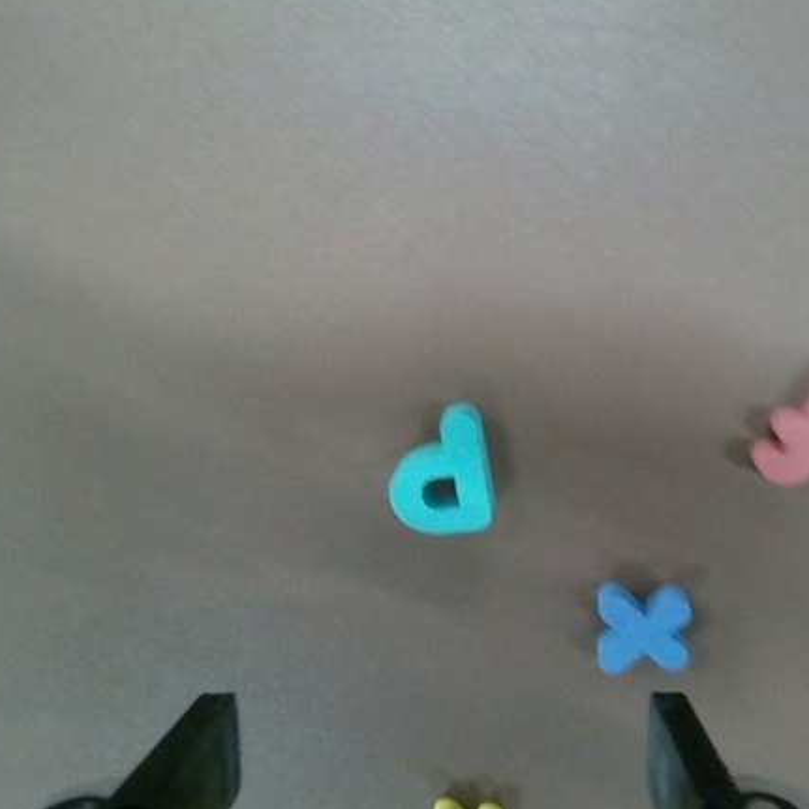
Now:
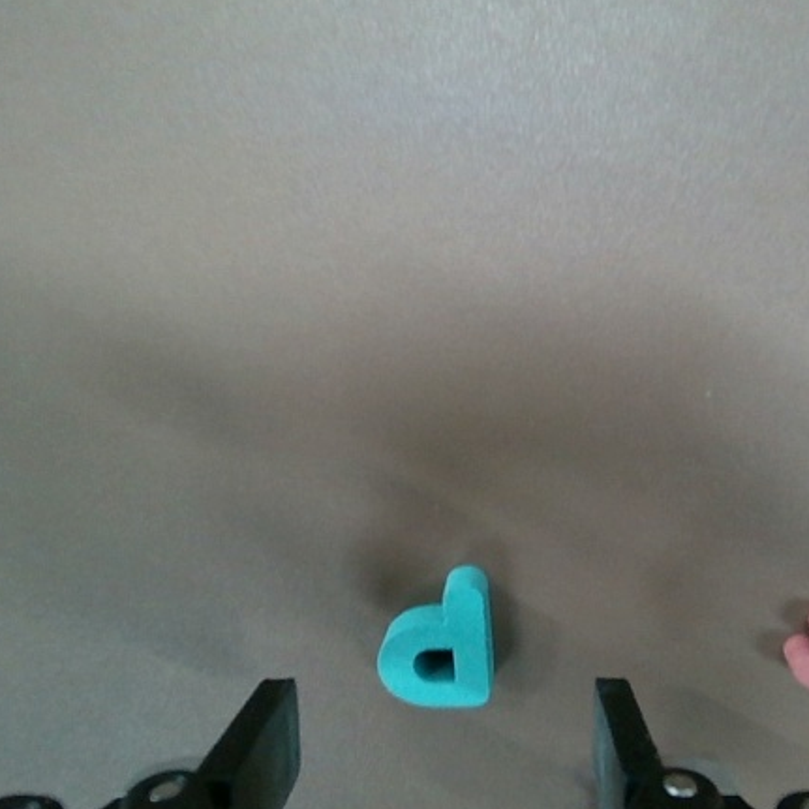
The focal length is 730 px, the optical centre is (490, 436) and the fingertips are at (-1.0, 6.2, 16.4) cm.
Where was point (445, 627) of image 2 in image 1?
[446, 459]
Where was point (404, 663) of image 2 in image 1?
[413, 494]
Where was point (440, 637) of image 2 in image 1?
[442, 468]
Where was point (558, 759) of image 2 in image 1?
[561, 578]
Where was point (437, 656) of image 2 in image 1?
[440, 486]
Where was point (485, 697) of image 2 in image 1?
[488, 521]
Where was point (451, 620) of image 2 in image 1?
[450, 452]
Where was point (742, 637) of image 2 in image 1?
[711, 448]
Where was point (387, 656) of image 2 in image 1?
[397, 488]
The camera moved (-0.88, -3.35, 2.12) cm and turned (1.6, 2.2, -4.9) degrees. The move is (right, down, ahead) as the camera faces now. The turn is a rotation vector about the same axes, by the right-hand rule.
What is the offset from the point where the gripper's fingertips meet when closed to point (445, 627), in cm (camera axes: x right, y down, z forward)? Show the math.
Match in image 1: (446, 459)
Lens distortion: small
Corrected for the turn = (446, 459) rotated by (-1.6, -2.2, 4.9) degrees = (415, 474)
Shift in y = 474 - 627 = -153 px
Pixels from centre = 474 - 436 = 38 px
Depth = (focal length * move down - pixels from centre * move ahead) / shift = (730 * (-3.35) - 38 * 2.12) / (-153) = (-2445.5 - 80.56) / (-153) = -2526.06 / (-153) = 16.5 cm
Right of the camera = (x - centre x) * depth / focal length = (445 - 490) * 16.5 / 730 = -1.0 cm
Down from the camera = (y - centre y) * depth / focal length = (627 - 436) * 16.5 / 730 = 4.3 cm
From the fingertips = (right, down, depth) - fingertips = (-1.0, 4.3, 16.5) - (-1.0, 6.2, 16.4) = (0.0, -1.9, 0.1) cm
Would the fingertips close on that exact spot? no
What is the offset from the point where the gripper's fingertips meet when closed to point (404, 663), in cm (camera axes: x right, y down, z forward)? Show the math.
Match in image 1: (413, 494)
Lens distortion: small
Corrected for the turn = (413, 494) rotated by (-1.6, -2.2, 4.9) degrees = (379, 507)
Shift in y = 507 - 663 = -156 px
Pixels from centre = 507 - 436 = 71 px
Depth = (focal length * move down - pixels from centre * move ahead) / shift = (730 * (-3.35) - 71 * 2.12) / (-156) = (-2445.5 - 150.52) / (-156) = -2596.02 / (-156) = 16.6 cm
Right of the camera = (x - centre x) * depth / focal length = (404 - 490) * 16.6 / 730 = -2.0 cm
Down from the camera = (y - centre y) * depth / focal length = (663 - 436) * 16.6 / 730 = 5.2 cm
From the fingertips = (right, down, depth) - fingertips = (-2.0, 5.2, 16.6) - (-1.0, 6.2, 16.4) = (-1.0, -1.0, 0.2) cm
Would the fingertips close on that exact spot? yes
